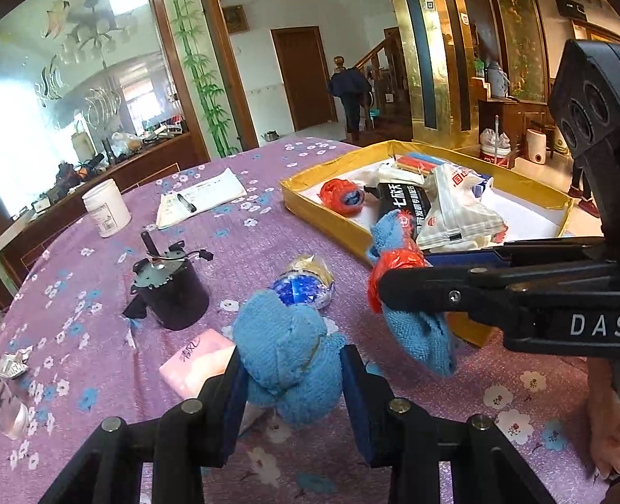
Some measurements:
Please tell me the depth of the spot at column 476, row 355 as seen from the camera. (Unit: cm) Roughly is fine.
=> 16
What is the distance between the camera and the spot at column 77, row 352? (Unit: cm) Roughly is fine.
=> 22
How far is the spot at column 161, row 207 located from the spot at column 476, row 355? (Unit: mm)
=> 579
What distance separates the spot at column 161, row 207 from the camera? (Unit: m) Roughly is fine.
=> 0.52
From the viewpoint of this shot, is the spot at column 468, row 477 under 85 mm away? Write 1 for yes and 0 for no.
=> 1
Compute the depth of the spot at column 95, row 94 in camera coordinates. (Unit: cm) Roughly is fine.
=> 90
